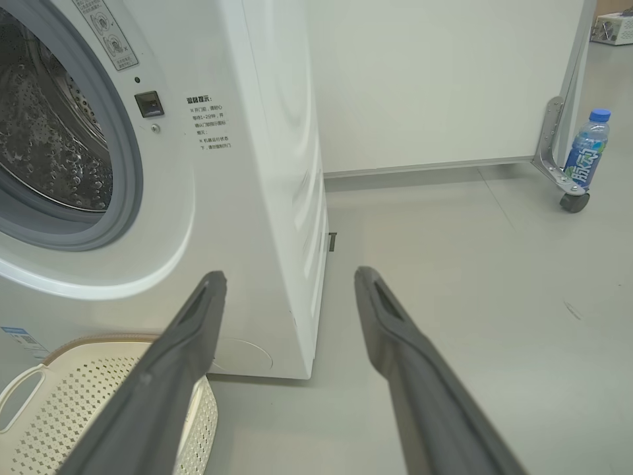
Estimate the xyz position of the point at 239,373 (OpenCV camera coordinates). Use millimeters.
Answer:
(-130, 227, 527)

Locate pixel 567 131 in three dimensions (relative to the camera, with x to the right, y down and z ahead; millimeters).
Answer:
(594, -251, 793)

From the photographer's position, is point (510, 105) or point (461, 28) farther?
point (510, 105)

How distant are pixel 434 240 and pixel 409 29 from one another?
46.1 centimetres

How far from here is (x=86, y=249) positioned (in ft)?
1.34

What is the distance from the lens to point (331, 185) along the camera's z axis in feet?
3.36

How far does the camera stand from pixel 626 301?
1.956 ft

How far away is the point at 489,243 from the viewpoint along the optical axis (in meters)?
0.75

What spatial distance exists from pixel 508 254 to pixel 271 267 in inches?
23.04

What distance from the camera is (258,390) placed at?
0.54 metres

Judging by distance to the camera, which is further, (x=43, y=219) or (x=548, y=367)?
(x=548, y=367)

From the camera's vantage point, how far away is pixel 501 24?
67.3cm

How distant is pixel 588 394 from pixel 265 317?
0.48 metres

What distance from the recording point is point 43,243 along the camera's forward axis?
0.40 metres

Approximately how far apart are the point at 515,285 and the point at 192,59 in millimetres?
676

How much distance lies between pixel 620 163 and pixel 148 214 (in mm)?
1184

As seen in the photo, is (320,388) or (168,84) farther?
(320,388)

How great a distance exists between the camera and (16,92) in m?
0.43

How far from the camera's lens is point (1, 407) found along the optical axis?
39.8cm

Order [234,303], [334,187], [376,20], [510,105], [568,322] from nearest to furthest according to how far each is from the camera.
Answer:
[234,303]
[568,322]
[376,20]
[510,105]
[334,187]

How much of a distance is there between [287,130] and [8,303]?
0.53m

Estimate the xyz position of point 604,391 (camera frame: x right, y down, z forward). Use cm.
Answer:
(41.9, 22.5, 48.3)

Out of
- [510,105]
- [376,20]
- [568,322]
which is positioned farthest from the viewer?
[510,105]
